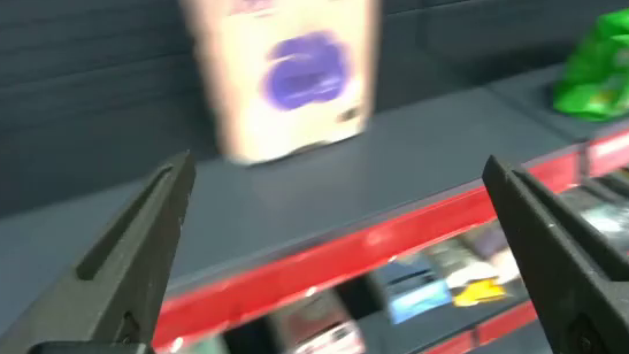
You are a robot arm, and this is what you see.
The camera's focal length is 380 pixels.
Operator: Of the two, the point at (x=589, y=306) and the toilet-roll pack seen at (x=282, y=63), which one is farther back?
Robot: toilet-roll pack seen at (x=282, y=63)
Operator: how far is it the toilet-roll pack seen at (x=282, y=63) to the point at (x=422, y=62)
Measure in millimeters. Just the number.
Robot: 306
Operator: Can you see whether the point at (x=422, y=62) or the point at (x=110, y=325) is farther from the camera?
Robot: point at (x=422, y=62)
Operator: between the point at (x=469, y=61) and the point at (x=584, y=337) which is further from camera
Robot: point at (x=469, y=61)
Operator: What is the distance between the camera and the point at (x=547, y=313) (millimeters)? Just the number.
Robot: 93
